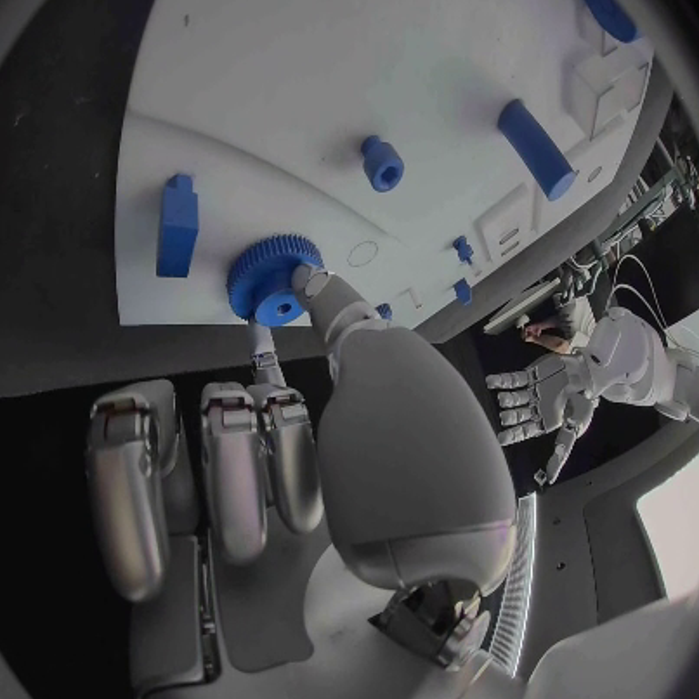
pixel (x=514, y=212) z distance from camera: 17cm
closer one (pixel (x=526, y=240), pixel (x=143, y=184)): Pixel (x=143, y=184)
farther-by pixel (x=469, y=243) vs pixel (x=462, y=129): 13cm
